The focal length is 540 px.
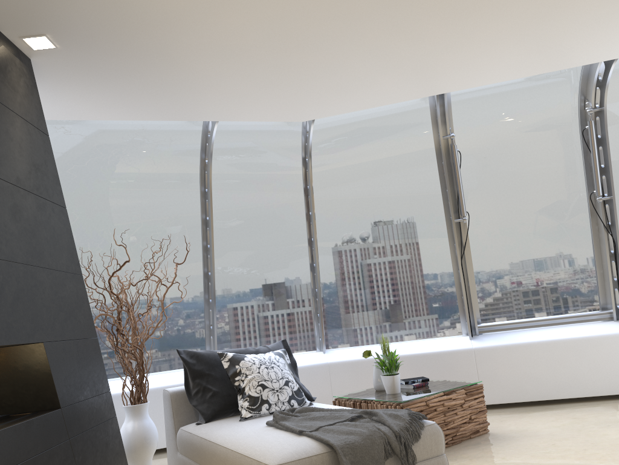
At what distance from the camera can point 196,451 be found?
145 inches

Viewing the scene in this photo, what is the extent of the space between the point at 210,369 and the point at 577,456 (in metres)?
2.68

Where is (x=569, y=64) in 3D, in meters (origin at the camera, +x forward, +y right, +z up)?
(4.37, 2.12, 1.37)

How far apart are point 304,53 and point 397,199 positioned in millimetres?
2662

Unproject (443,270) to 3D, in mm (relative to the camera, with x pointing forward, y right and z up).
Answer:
(6010, 1508, -430)

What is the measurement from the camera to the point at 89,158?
5.28 m

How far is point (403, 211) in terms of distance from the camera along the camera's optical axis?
19.7 feet

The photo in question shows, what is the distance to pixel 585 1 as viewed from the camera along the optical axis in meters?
3.44

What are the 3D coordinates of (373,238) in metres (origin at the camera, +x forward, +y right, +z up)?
(6.10, 0.73, -0.07)

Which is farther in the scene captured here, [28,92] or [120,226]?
[120,226]

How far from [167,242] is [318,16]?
323 cm

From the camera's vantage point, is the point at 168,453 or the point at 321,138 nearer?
the point at 168,453

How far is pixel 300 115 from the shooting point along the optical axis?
479 cm

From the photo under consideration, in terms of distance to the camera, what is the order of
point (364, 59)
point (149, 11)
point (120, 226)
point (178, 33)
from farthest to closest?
point (120, 226), point (364, 59), point (178, 33), point (149, 11)

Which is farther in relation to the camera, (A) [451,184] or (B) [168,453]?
(A) [451,184]

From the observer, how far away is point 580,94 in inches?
210

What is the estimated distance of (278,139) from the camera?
19.1ft

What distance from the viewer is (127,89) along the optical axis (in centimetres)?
390

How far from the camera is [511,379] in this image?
17.8ft

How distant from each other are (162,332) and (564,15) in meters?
4.68

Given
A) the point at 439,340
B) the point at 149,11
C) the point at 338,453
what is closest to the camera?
the point at 338,453

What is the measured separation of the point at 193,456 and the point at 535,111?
4.57m

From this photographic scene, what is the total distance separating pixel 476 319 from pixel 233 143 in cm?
322
